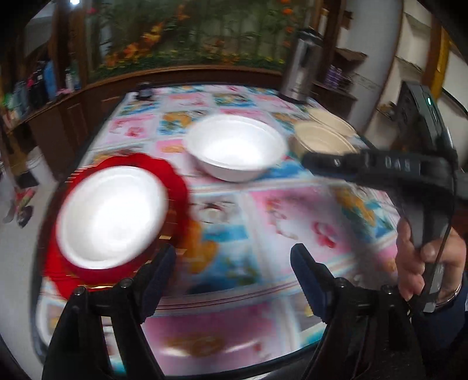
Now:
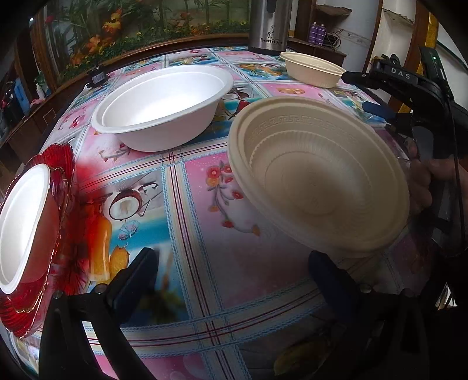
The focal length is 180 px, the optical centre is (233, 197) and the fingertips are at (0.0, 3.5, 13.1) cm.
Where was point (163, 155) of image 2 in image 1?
[234, 184]
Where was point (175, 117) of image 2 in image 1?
[252, 168]
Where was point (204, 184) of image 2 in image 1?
[266, 209]
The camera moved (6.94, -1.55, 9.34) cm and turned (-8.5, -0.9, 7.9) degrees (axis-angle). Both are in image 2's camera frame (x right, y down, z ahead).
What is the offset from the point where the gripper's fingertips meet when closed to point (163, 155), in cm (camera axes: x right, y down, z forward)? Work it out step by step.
Match in image 1: (234, 184)
Lens distortion: too large to triangulate
Estimated depth ≈ 16.5 cm
Right of the camera ≈ -7.0 cm
Down from the camera ≈ -4.1 cm
Offset = (right, down, depth) − fingertips = (-7.0, -4.1, 16.5) − (0.0, 3.5, 13.1) = (-7.0, -7.6, 3.4) cm
Would the fingertips close on that exact spot? no
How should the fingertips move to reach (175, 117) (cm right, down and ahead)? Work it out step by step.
Match in image 1: (252, 168)
Lens distortion: too large to triangulate
Estimated depth ≈ 11.1 cm
Right of the camera ≈ -4.0 cm
Down from the camera ≈ -5.5 cm
Offset = (right, down, depth) − fingertips = (-4.0, -5.5, 11.1) − (0.0, 3.5, 13.1) = (-4.0, -9.0, -2.0) cm
Would the fingertips close on that exact spot? no
